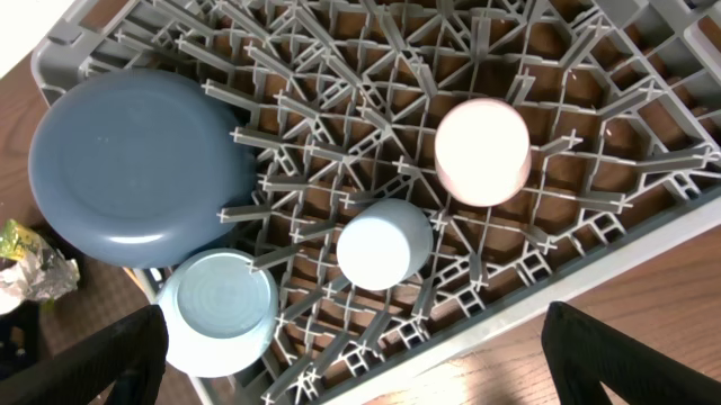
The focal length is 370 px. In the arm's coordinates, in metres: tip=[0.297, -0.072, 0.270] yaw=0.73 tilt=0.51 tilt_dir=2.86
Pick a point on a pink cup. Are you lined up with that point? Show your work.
Pink cup: pixel (481, 134)
Where the gripper would land: (437, 236)
Offset right in the image ≈ 0.036 m
Offset up in the image ≈ 0.076 m
Image right, in the arm's axes = (cos(yaw), sin(yaw)) = (cos(0.73), sin(0.73)) = (0.745, 0.667)
Image up, in the arm's axes = (-sin(yaw), cos(yaw)) = (-0.667, 0.745)
Move = offset right × image right + offset up × image up = 0.036 × (0.745, 0.667) + 0.076 × (-0.667, 0.745) = (-0.024, 0.081) m
Target = tip + move = (0.297, -0.072) + (-0.024, 0.081) = (0.273, 0.009) m
Length of the move = √((-0.024)² + 0.081²) = 0.084 m
Lined up (within 0.02 m)? 0.084 ≥ 0.02, so no
